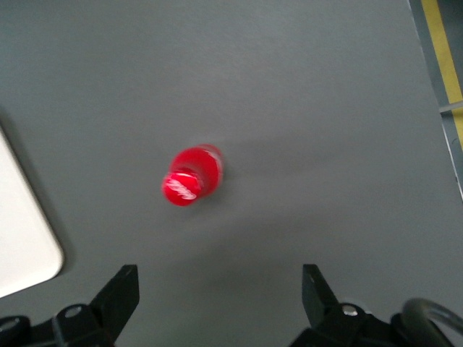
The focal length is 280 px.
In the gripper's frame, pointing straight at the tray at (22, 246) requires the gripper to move down.
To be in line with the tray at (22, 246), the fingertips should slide 29 centimetres to the left.
